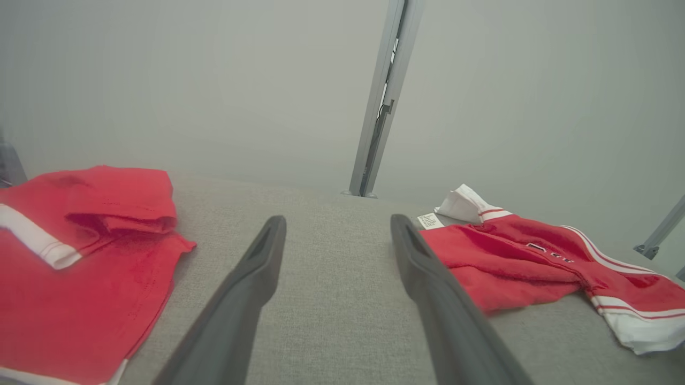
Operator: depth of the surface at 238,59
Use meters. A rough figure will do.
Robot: 0.58 m
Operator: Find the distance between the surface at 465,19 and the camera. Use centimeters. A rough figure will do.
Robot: 57 cm
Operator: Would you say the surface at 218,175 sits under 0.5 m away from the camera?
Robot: no
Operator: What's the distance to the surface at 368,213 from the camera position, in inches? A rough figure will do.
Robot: 16 in
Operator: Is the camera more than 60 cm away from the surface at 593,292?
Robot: no
